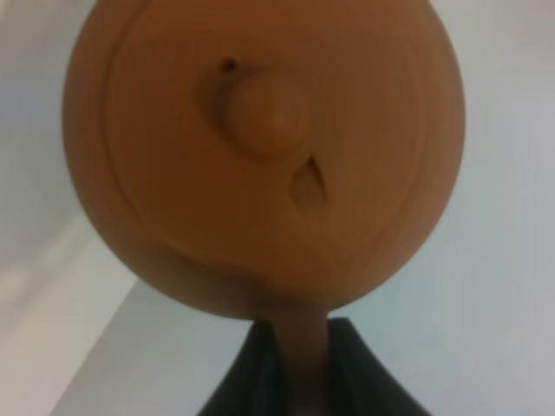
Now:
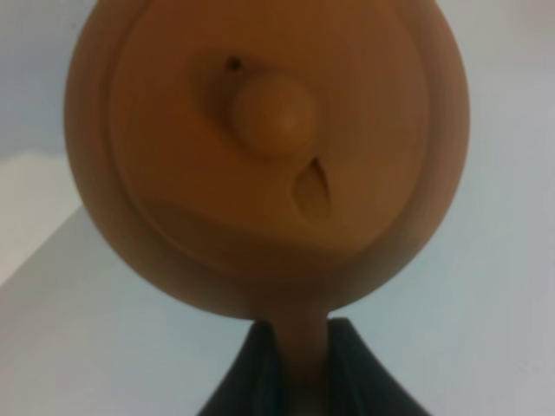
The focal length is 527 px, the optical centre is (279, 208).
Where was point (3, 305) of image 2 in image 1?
[123, 328]
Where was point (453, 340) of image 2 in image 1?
out of view
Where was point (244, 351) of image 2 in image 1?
on the gripper
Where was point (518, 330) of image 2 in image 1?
out of view
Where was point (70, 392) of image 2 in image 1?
[196, 400]
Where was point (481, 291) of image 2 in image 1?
out of view
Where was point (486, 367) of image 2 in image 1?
out of view
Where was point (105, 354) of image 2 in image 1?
[222, 361]
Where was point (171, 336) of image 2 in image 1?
hidden
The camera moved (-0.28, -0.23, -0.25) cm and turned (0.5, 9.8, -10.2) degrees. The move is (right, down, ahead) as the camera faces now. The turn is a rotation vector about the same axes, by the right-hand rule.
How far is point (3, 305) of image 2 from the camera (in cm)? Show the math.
In image 1: (123, 328)
Lens distortion: small
Corrected for the turn = (123, 328) rotated by (-0.5, -9.8, 10.2) degrees = (-3, 302)
Parallax in x = -3 - 3 = -6 px, too small to triangulate
Depth by eye ≈ 29.5 cm
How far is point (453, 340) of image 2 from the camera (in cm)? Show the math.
In image 1: out of view, so can't triangulate
Depth by eye ≈ 32.4 cm
